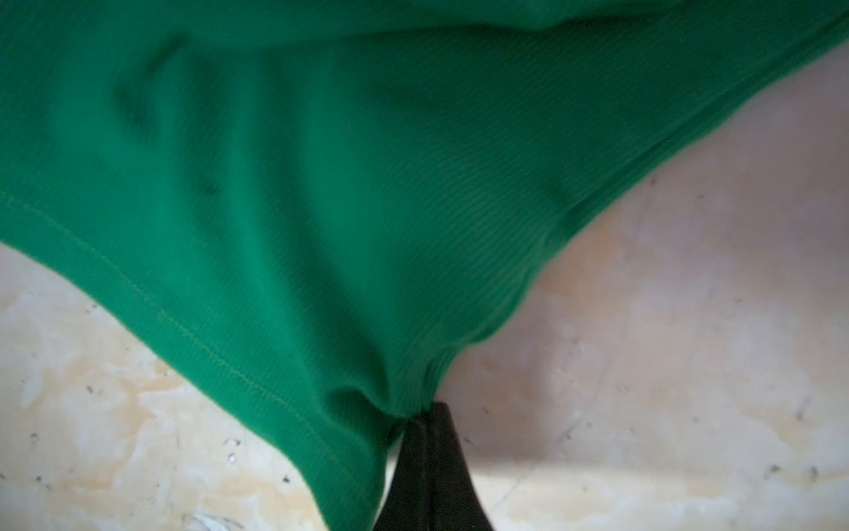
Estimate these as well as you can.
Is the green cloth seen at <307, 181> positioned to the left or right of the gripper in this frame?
Left, as far as I can tell.

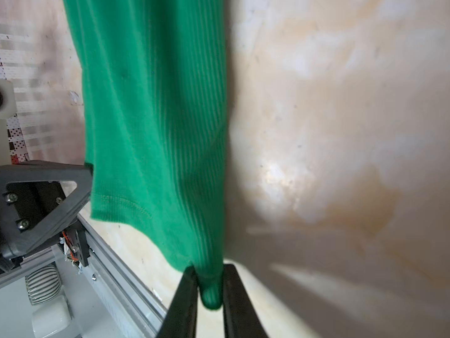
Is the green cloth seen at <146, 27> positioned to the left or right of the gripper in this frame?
Left, as far as I can tell.

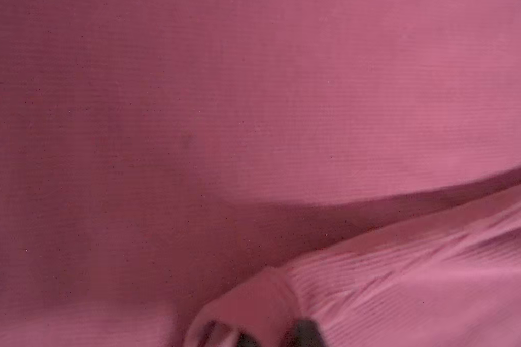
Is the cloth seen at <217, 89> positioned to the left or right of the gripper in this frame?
Left, as far as I can tell.

